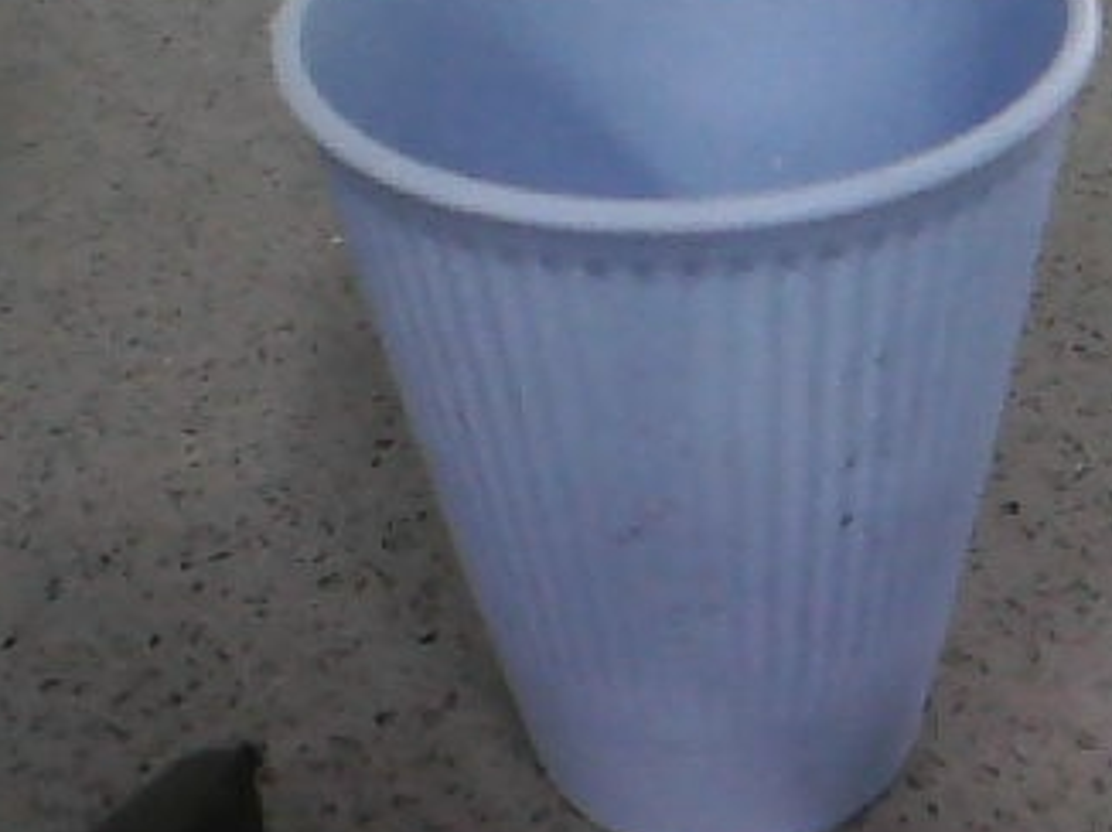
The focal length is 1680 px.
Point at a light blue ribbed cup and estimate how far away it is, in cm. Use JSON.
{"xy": [690, 124], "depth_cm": 21.8}
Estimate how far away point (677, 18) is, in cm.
21.0
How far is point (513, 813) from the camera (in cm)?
22.4
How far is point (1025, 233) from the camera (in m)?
0.17
